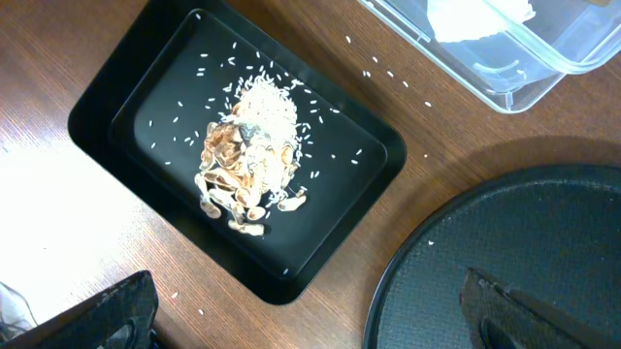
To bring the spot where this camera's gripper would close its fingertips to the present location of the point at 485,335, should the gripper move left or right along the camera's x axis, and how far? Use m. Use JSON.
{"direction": "right", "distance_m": 0.048}

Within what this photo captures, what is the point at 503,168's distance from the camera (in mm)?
295

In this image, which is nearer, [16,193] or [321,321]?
[321,321]

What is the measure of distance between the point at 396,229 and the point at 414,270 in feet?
0.14

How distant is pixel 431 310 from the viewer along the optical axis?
29.8cm

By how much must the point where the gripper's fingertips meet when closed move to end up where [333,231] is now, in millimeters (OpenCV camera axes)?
(22, 21, 211)

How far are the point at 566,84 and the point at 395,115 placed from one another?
0.522 feet

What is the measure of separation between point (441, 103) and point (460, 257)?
147 mm

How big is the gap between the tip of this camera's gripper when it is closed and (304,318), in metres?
0.24

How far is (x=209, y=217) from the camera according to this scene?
0.32 meters

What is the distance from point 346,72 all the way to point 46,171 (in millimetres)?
339

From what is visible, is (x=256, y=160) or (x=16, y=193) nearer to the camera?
(x=256, y=160)

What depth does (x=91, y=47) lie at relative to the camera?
33.4 cm

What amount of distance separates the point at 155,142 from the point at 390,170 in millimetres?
238

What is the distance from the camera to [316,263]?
0.962ft

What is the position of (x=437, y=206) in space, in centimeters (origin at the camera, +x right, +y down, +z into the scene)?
(12.0, 3.0, 30.1)

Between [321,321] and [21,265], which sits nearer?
[321,321]

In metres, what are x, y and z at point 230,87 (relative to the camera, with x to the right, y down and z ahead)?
(-0.081, -0.088, 0.317)

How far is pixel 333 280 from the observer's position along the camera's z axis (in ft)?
1.02

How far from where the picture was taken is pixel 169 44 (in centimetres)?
32.3

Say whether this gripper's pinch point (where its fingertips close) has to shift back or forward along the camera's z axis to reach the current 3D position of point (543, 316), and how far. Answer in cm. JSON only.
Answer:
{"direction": "back", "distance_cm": 3.1}

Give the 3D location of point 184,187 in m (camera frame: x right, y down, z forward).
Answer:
(-0.129, 0.013, 0.322)

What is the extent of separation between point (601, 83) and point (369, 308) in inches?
11.86

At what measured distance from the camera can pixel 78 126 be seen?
29.9cm

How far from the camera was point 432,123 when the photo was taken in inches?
11.84
